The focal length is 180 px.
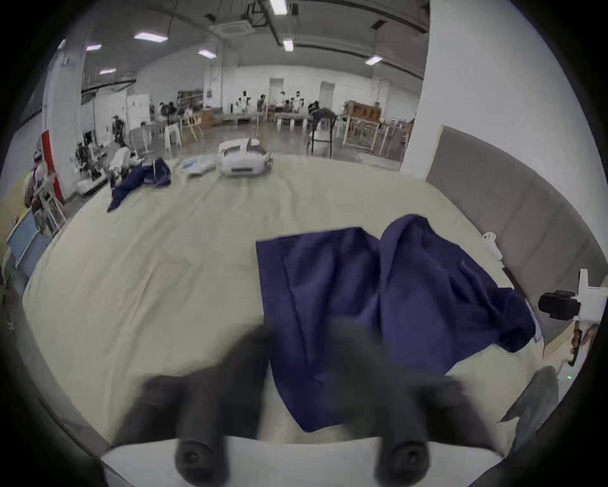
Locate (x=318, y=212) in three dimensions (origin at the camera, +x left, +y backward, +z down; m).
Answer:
(-0.040, -0.504, -0.090)

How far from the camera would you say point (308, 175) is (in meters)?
0.709

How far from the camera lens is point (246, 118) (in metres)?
5.374

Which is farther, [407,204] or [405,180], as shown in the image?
[405,180]

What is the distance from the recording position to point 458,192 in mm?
645

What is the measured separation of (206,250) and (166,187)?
45.7cm

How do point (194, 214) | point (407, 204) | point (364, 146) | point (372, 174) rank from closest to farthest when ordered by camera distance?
point (194, 214), point (407, 204), point (372, 174), point (364, 146)

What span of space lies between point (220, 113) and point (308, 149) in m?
5.011

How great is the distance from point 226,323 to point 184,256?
189 millimetres

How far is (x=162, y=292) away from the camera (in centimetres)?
26.4

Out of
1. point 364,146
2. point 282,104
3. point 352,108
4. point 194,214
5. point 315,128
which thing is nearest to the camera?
point 194,214

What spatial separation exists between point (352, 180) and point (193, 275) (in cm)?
69.0

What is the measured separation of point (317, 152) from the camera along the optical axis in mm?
2779

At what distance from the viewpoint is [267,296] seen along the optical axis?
0.873 ft

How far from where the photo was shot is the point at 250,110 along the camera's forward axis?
521.9 centimetres

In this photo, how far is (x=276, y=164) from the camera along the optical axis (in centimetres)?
77.7

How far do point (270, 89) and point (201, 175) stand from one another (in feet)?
22.021

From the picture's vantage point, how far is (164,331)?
216mm

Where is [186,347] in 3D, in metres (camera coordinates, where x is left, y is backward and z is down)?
(0.181, -0.207, 0.159)

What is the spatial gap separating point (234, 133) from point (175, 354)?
5.192 metres

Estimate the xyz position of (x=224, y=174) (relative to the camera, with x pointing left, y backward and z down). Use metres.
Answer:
(0.322, -0.646, -0.280)

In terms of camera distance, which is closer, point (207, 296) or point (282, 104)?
point (207, 296)

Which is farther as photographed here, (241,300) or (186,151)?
(186,151)
